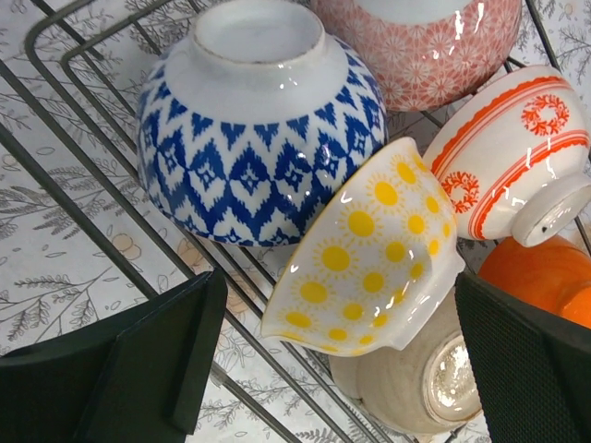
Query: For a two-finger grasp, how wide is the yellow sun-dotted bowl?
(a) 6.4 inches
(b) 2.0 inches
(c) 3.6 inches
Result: (c) 3.6 inches
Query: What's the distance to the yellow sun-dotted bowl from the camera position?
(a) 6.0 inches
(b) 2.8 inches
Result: (a) 6.0 inches
